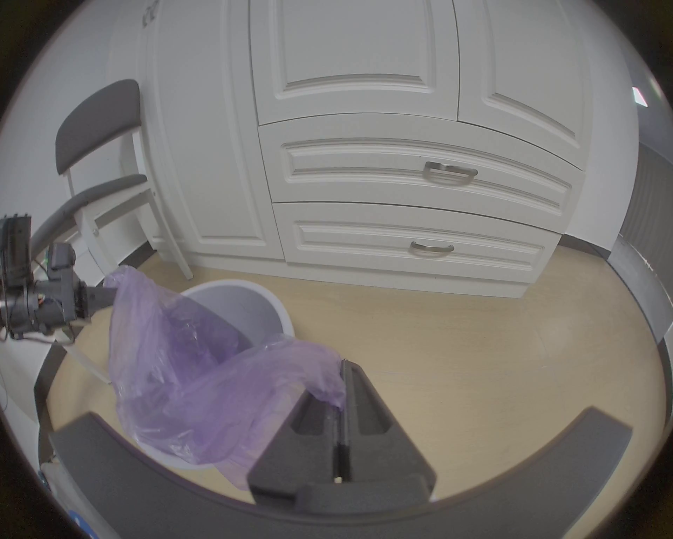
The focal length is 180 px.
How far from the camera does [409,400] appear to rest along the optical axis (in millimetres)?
298

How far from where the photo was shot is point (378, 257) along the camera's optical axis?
1.530 feet

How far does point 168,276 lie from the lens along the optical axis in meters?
0.638

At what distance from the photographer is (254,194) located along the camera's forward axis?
419 mm

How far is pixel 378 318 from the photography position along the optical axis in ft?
1.514

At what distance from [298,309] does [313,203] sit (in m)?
0.284

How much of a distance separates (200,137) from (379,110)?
43.3 cm

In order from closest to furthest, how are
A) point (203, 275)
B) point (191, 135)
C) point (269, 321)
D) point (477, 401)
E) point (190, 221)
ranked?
1. point (269, 321)
2. point (477, 401)
3. point (191, 135)
4. point (190, 221)
5. point (203, 275)

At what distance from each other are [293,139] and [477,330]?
2.096ft

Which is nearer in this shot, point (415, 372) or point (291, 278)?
point (415, 372)

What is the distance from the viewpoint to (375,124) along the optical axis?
27.7 centimetres

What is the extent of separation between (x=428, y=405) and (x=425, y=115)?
0.550 metres

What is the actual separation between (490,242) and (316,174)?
44.8 centimetres

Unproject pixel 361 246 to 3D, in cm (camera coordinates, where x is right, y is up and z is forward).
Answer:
(6.4, 5.9, 46.1)

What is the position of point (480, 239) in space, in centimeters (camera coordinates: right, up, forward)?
(35.3, 7.4, 37.0)

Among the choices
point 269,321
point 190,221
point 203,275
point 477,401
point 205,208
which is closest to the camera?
point 269,321

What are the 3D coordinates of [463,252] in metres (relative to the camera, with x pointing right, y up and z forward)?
(0.321, 0.044, 0.400)

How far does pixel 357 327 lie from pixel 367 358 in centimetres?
8.6

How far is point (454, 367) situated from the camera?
33.6cm

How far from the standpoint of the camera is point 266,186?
0.400 metres

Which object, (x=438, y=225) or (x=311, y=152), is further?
(x=438, y=225)

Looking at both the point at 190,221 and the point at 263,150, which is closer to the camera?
the point at 263,150

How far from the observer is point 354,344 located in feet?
1.337
